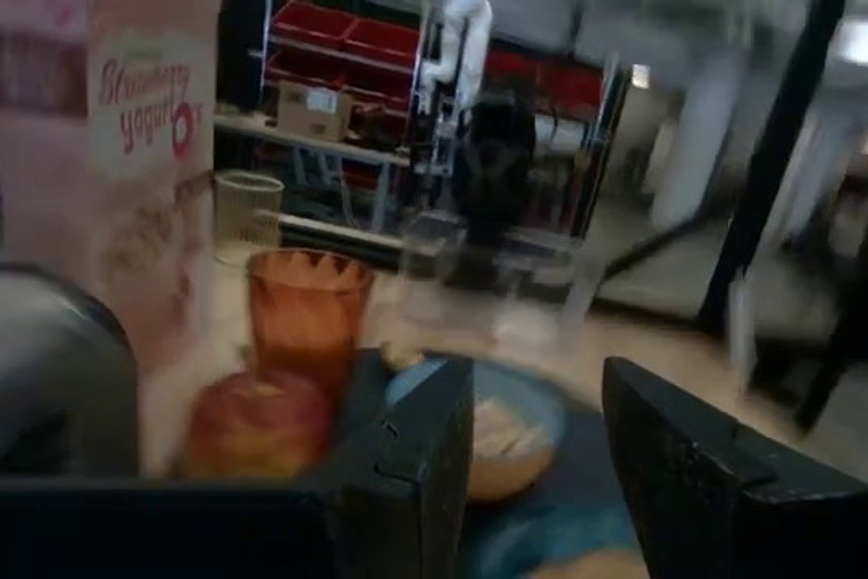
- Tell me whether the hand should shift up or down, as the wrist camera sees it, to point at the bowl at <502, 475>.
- Go down to aim at the bowl at <502, 475>.
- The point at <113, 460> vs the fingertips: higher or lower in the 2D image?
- The point at <113, 460> is lower in the 2D image.
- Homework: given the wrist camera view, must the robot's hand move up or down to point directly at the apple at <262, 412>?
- Move down in the image.
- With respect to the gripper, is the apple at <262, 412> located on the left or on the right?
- Should be left.
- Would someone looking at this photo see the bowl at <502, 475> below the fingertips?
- Yes.
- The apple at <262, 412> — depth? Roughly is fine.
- Roughly 26 cm.
